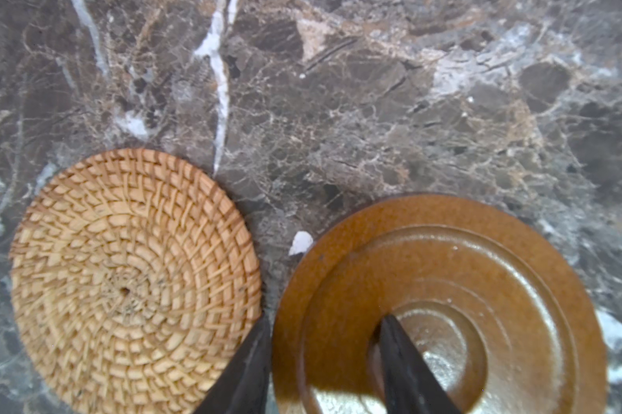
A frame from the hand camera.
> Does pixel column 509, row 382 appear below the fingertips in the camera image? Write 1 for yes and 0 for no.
1.
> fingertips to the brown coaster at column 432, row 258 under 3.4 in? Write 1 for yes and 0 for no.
1
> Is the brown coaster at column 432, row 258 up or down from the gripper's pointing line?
Shift up.
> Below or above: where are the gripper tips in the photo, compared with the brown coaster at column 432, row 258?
The gripper tips appear below the brown coaster at column 432, row 258 in the photo.
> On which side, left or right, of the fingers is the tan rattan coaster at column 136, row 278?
Hmm, left.
